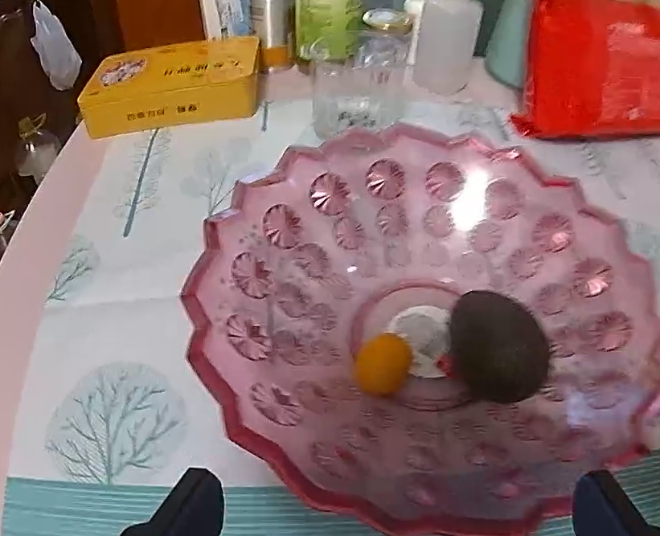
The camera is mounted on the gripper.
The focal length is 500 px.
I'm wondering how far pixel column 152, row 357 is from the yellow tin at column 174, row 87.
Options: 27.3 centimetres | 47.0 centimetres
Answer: 27.3 centimetres
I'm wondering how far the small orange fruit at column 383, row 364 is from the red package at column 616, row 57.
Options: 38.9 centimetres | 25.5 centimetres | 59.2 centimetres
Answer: 38.9 centimetres
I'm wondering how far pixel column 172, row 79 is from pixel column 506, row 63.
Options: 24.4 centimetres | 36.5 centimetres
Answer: 36.5 centimetres
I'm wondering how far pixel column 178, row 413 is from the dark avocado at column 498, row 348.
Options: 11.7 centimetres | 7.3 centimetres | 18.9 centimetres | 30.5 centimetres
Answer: 18.9 centimetres
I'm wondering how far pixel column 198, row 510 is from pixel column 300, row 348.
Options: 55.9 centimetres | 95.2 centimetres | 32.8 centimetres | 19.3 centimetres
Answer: 19.3 centimetres
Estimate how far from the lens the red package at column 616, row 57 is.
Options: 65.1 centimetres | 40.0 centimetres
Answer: 40.0 centimetres
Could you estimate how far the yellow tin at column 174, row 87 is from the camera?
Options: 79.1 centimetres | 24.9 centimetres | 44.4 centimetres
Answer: 44.4 centimetres
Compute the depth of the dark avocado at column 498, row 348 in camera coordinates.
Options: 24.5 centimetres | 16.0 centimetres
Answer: 24.5 centimetres
